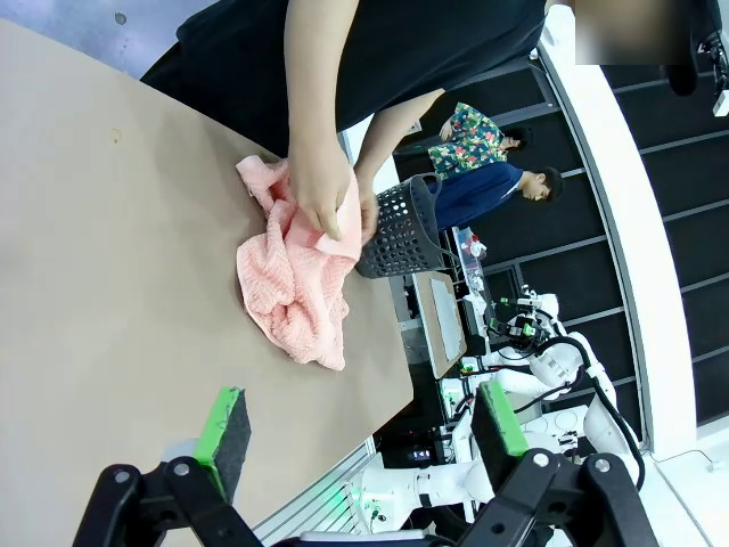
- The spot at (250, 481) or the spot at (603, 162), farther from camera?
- The spot at (603, 162).
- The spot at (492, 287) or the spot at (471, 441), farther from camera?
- The spot at (492, 287).
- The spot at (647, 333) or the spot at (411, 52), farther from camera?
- The spot at (647, 333).
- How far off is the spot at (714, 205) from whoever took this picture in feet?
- 11.4 feet.
